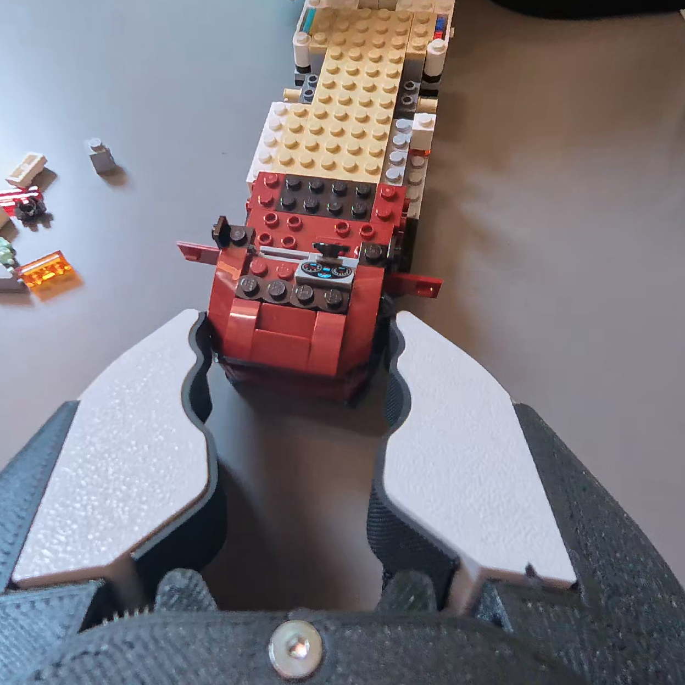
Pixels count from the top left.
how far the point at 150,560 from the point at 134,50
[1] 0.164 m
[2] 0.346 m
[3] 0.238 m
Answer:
3
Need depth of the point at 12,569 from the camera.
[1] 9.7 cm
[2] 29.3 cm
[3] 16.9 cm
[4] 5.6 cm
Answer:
4
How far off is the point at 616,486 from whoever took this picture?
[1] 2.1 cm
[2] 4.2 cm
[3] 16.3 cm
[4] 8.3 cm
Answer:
3
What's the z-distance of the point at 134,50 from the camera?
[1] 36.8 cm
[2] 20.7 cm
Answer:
2
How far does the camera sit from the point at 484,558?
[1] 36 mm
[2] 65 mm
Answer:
2
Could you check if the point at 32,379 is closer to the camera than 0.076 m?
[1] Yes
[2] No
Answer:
2
